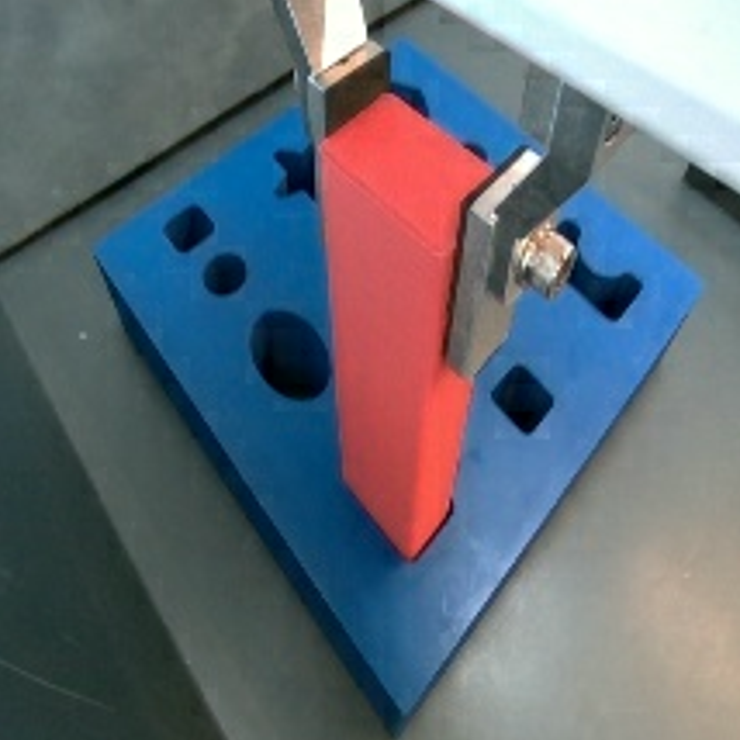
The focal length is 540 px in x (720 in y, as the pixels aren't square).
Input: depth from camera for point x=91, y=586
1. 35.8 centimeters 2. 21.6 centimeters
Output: 2
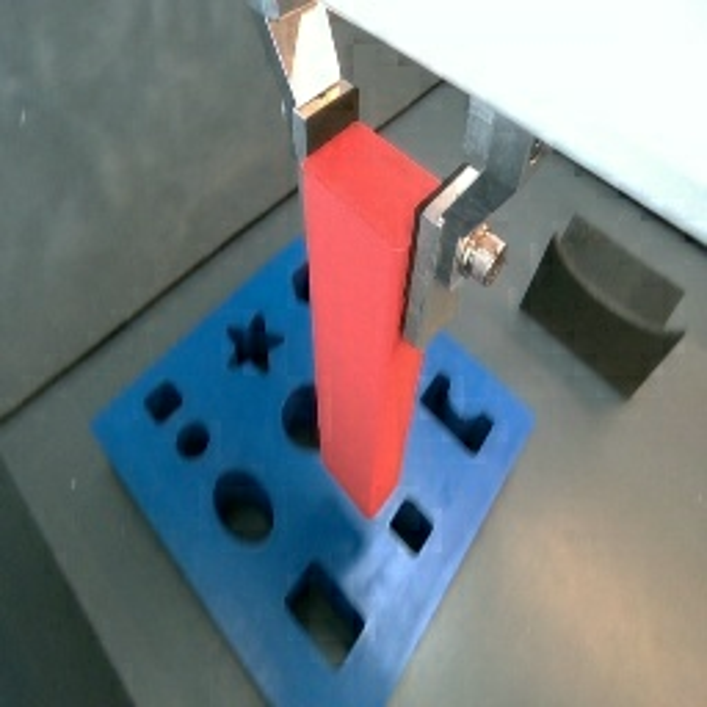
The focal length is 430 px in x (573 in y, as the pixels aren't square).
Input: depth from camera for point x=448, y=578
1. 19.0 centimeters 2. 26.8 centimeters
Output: 2
